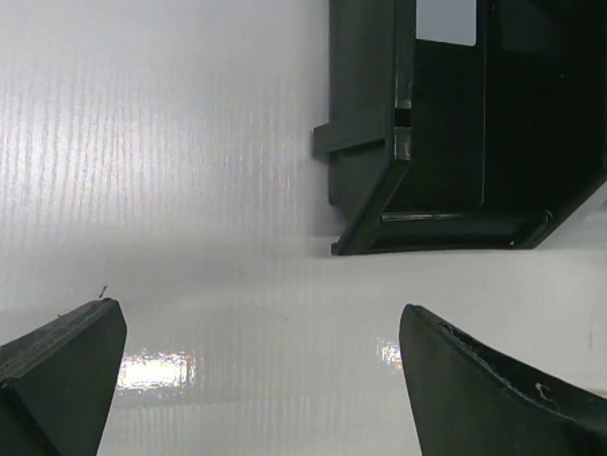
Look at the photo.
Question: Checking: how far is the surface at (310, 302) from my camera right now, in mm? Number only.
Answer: 277

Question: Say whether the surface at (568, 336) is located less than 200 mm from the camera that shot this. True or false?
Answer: false

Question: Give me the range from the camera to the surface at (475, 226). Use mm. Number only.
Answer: 265

